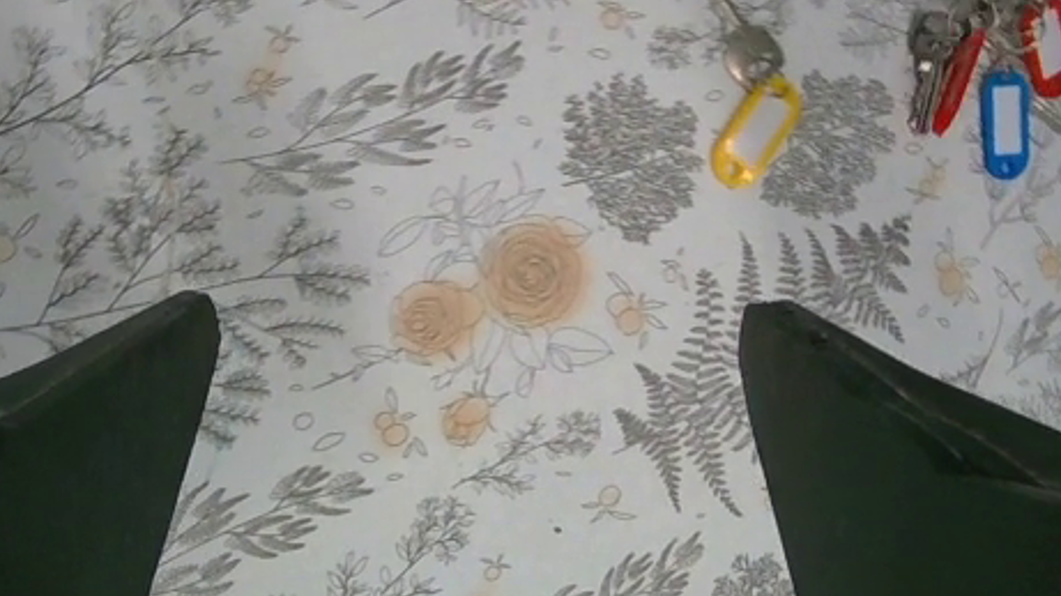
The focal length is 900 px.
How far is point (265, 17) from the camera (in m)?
0.298
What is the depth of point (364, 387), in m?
0.308
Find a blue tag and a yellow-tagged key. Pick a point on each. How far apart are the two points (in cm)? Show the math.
Blue tag: at (1004, 88), depth ≈ 39.2 cm
Yellow-tagged key: at (762, 123), depth ≈ 35.5 cm
Offset in the image plane ≈ 12.0 cm
Depth offset = 39.2 - 35.5 = 3.7 cm
Straight-line distance = sqrt(offset in the image plane^2 + depth offset^2) = sqrt(12.0^2 + 3.7^2) = 12.6 cm
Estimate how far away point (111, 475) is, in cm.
11.0
